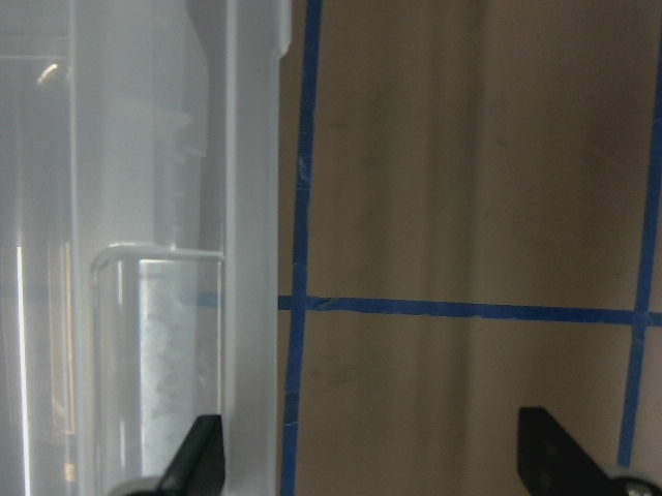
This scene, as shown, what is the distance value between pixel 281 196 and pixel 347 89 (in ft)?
0.270

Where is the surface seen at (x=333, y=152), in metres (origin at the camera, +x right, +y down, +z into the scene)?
(0.000, -0.063, 0.318)

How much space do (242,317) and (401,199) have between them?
139 millimetres

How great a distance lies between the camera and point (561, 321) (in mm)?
331

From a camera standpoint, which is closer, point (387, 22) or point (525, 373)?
point (387, 22)

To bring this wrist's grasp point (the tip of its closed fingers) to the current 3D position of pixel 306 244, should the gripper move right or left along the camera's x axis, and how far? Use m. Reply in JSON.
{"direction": "left", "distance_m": 0.029}

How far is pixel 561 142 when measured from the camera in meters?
0.321

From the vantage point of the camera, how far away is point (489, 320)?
0.329 m

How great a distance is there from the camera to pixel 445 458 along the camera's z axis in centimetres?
33.6

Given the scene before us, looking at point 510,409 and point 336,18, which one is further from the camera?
point 510,409

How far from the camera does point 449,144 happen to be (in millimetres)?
319

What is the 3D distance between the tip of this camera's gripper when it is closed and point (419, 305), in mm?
175

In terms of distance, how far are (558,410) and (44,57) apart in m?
0.410

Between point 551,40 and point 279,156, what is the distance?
195 mm

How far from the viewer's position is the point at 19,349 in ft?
1.013

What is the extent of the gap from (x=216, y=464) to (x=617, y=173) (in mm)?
313

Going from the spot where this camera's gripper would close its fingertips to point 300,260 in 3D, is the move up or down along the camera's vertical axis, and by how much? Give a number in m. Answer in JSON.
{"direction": "up", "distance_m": 0.049}

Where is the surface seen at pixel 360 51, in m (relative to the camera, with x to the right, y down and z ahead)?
(0.018, -0.128, 0.313)

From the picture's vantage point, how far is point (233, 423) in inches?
8.59

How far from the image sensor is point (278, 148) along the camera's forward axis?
315 millimetres

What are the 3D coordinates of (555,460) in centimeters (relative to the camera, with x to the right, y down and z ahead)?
(5.6, 5.3, 12.0)

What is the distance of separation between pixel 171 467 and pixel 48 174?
0.253 metres

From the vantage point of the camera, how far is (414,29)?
31.3 cm

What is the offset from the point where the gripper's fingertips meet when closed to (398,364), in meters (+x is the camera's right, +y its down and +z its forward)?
(0.033, 0.022, 0.170)
